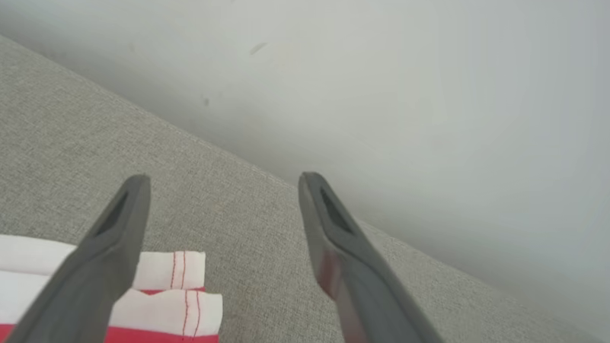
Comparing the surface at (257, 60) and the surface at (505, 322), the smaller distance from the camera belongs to the surface at (505, 322).
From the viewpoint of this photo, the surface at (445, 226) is 41.2 centimeters away.
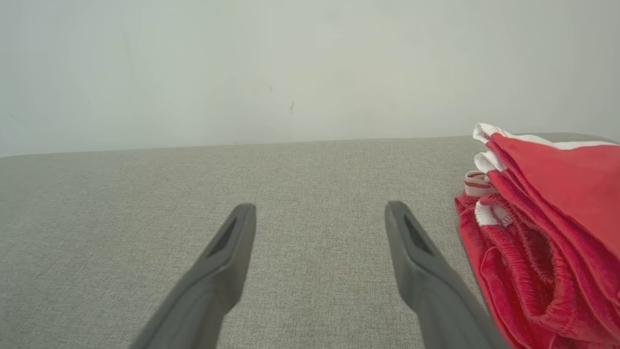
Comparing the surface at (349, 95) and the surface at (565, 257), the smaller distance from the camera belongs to the surface at (565, 257).
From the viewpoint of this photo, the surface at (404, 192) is 31.6 centimeters away.
